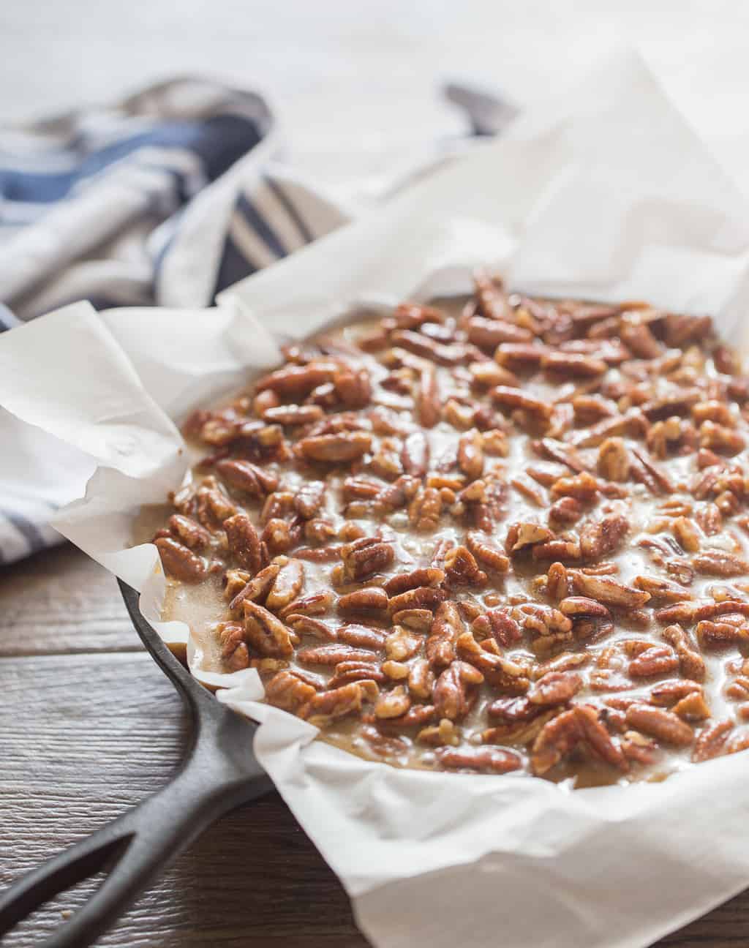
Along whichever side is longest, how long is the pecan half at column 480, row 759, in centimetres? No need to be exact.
3 centimetres.
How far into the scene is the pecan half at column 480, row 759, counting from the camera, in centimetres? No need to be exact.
58 centimetres.
